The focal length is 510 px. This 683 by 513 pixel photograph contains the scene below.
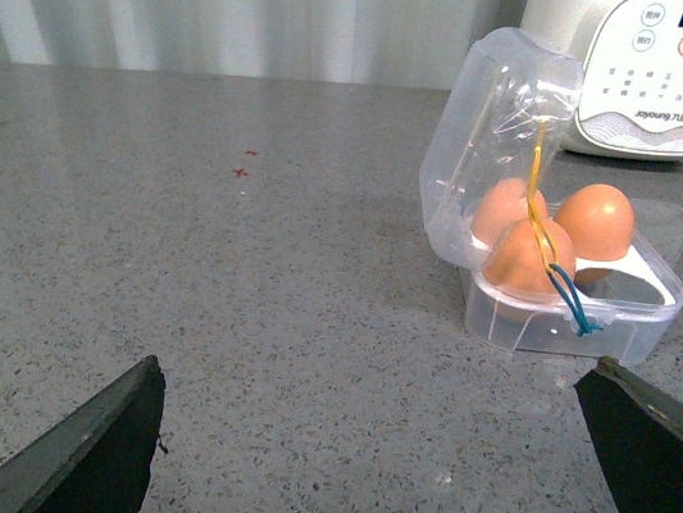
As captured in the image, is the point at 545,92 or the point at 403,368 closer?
the point at 545,92

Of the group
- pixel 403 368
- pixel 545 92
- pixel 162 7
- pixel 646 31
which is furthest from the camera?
pixel 162 7

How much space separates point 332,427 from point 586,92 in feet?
1.321

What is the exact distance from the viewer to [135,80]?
68.3cm

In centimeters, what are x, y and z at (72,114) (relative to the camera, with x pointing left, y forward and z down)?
(28.9, 54.0, -15.2)

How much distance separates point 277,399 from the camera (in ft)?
0.729

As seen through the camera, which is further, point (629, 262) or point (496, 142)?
point (629, 262)

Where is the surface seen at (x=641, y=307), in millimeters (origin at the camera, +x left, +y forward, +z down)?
(-141, 243, 24)

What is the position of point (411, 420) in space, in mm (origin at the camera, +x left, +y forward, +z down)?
(-30, 218, 70)

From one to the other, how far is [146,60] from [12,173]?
384 mm

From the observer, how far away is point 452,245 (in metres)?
0.251

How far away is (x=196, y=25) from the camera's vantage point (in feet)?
2.291

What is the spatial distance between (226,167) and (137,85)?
1.042 feet

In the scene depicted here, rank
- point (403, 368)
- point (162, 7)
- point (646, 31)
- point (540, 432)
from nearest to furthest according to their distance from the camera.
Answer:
point (540, 432) < point (403, 368) < point (646, 31) < point (162, 7)

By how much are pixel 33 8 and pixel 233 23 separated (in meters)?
0.274

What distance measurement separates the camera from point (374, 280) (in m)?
0.307

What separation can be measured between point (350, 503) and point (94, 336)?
5.91 inches

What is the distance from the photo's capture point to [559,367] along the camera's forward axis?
9.99 inches

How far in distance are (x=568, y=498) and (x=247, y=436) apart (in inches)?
4.92

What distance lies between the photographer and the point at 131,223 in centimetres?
34.6

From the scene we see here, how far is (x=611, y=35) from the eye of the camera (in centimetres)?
44.2

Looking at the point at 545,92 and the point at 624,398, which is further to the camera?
the point at 545,92

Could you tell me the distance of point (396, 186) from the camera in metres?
0.427
